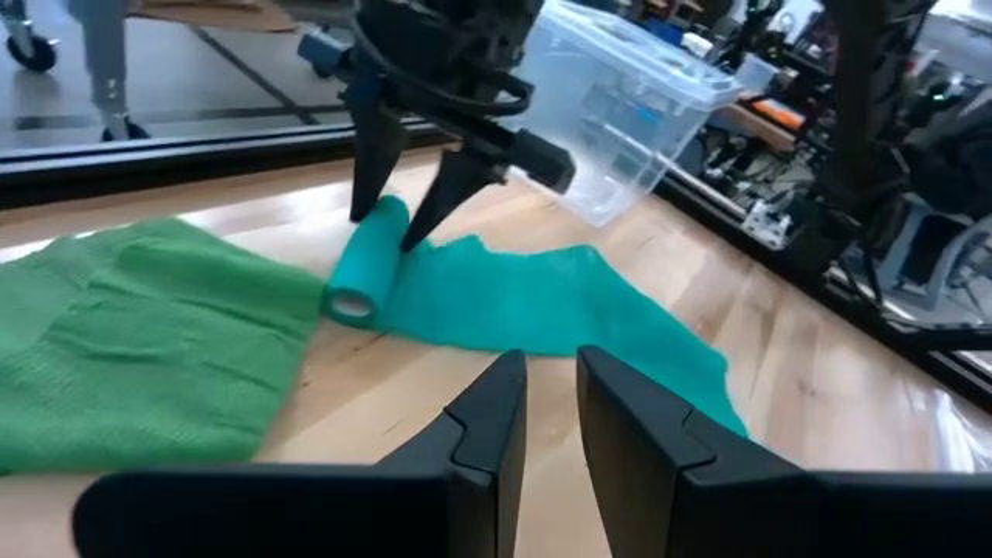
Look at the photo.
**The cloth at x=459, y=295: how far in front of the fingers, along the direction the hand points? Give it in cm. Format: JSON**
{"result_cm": 22.2}

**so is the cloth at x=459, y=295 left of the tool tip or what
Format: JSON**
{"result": true}

